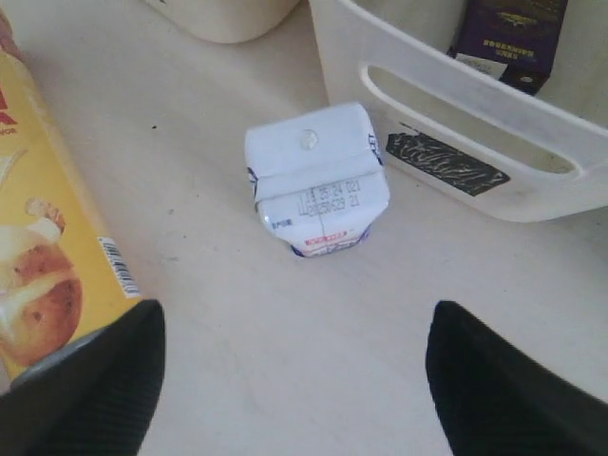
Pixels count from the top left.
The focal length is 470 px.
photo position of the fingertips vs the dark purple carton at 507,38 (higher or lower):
Lower.
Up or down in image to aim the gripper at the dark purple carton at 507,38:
Up.
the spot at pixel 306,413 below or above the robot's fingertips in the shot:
Below.
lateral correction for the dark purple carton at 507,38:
0.109 m to the right.
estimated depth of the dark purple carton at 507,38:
0.246 m.
